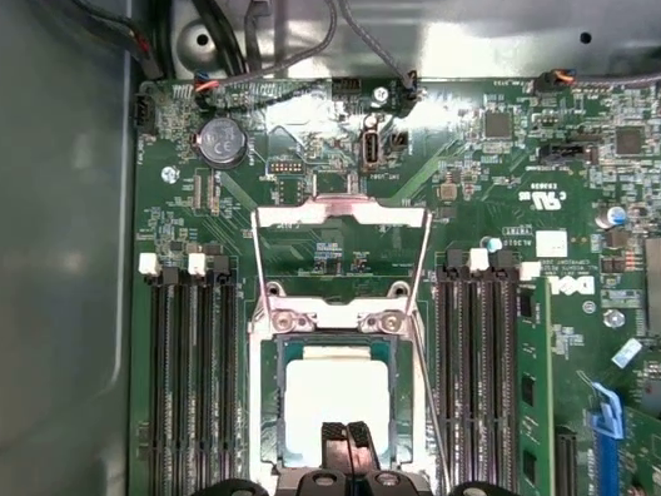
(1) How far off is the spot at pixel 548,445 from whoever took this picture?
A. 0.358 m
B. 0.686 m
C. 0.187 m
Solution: C
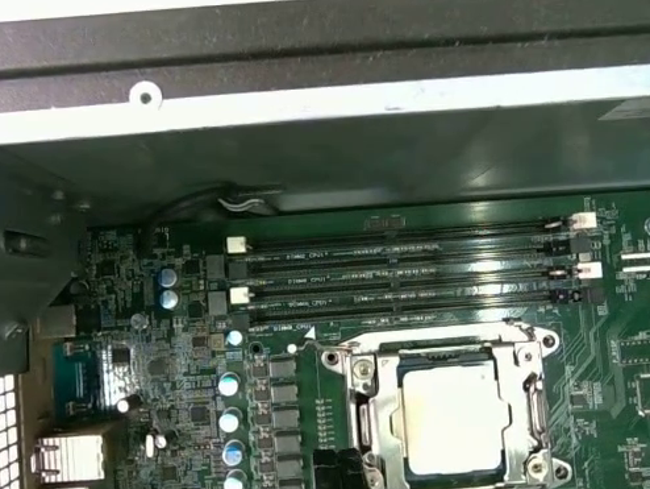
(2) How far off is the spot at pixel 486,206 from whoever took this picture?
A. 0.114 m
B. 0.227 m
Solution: B
